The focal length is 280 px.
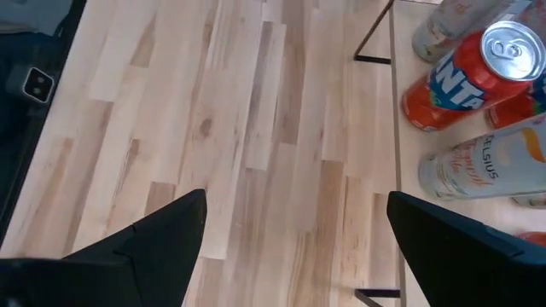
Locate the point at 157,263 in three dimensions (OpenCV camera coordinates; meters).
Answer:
(-0.030, 0.028, 0.069)

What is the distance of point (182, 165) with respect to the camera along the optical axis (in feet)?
1.451

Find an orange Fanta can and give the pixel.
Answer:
(465, 81)

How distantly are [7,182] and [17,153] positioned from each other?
0.045 m

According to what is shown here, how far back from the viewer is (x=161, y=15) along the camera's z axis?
0.501 m

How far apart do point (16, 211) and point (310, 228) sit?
1.440ft

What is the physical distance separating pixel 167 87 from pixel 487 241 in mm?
488

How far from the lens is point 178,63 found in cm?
48.2

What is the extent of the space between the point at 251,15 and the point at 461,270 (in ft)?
1.777

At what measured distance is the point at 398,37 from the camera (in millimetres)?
361

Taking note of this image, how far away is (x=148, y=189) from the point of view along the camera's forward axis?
0.429 metres

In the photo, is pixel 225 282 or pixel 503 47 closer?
pixel 503 47

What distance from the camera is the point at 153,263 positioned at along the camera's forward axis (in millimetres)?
67

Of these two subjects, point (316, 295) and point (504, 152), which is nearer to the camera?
point (504, 152)

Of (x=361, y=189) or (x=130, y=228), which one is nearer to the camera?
(x=130, y=228)

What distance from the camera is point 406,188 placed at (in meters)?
0.315

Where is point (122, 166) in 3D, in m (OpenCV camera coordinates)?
(-0.244, 0.021, 0.433)

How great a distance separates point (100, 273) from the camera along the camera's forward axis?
50 millimetres
